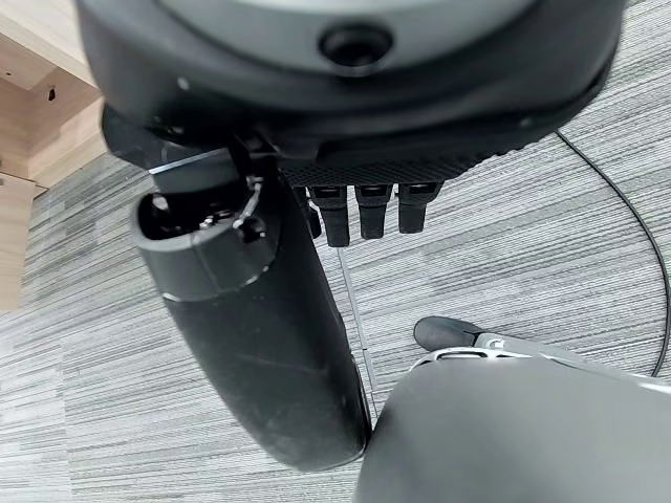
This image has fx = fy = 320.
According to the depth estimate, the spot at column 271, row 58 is 46mm from the camera.
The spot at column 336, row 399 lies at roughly 98mm from the camera.
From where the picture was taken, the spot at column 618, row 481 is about 94mm away.
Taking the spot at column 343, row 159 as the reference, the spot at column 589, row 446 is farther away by 35mm.
